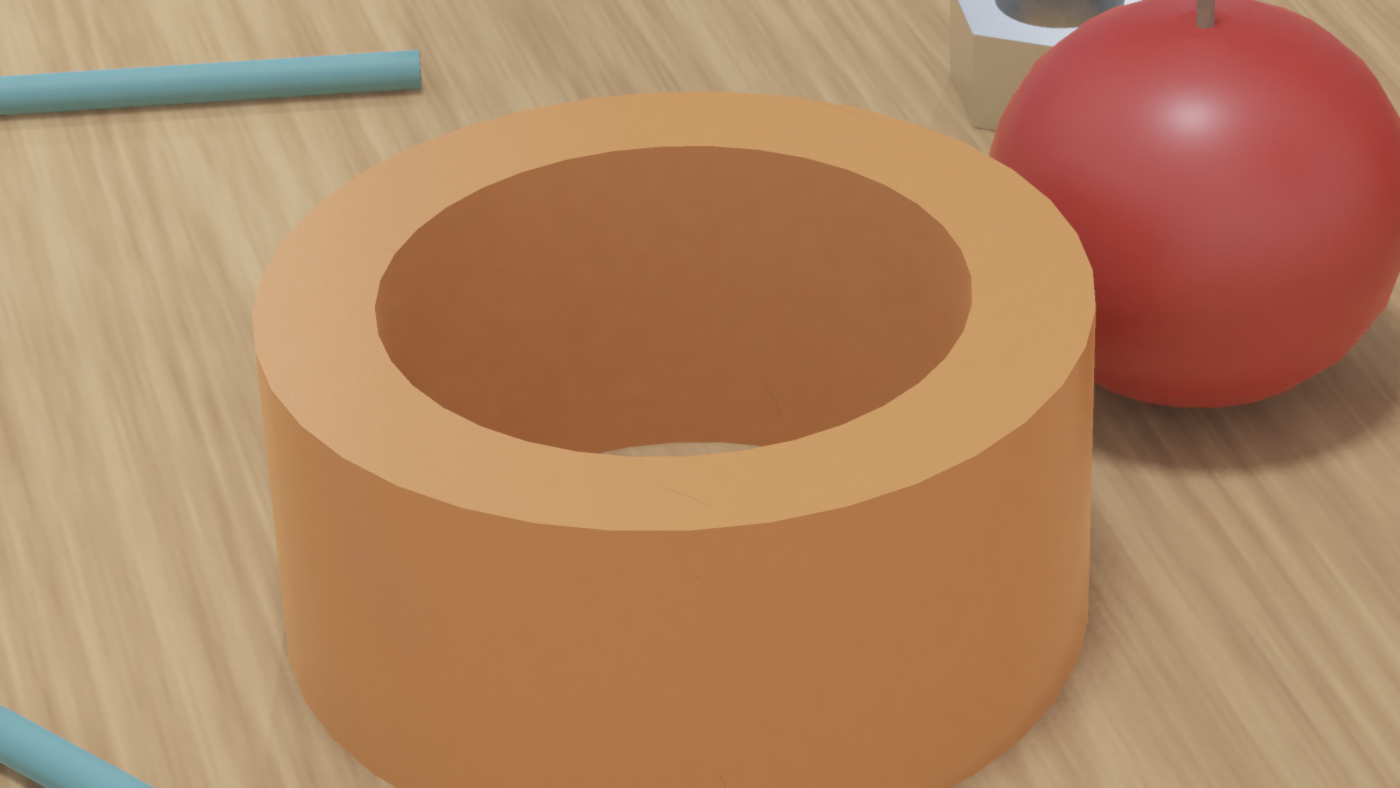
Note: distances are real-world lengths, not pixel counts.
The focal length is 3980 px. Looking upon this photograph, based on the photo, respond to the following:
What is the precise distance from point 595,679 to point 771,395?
0.304 feet

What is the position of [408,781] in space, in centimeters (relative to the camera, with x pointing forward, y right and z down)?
(49.7, -3.6, 4.8)

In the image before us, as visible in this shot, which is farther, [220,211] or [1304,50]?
[220,211]

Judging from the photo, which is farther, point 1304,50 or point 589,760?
point 1304,50

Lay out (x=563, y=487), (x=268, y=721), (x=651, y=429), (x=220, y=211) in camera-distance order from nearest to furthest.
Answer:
(x=563, y=487)
(x=268, y=721)
(x=651, y=429)
(x=220, y=211)

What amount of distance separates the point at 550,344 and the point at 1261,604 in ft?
0.34

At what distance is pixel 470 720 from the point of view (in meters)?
0.48

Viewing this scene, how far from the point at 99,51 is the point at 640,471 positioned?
0.23 metres

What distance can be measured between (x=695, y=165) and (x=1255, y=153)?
75 mm

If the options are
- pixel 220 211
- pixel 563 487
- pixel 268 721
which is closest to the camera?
pixel 563 487

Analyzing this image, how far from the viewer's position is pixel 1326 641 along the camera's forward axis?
0.52 meters

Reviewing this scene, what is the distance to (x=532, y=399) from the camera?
0.55 meters

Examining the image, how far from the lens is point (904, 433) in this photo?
47.7cm

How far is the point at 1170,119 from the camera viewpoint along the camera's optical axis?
534 mm

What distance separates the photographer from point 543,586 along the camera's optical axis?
46.8 cm

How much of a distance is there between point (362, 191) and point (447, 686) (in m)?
0.08

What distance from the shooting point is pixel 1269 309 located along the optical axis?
1.762 feet

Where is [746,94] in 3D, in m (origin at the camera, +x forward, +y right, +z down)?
(0.550, 0.006, -0.041)

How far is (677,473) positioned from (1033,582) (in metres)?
0.05

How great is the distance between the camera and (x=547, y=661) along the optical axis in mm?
474

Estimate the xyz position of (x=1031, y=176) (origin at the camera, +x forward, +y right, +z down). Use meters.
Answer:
(0.545, 0.045, -0.030)

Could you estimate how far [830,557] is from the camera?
0.47 metres

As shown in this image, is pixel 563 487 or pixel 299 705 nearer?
pixel 563 487
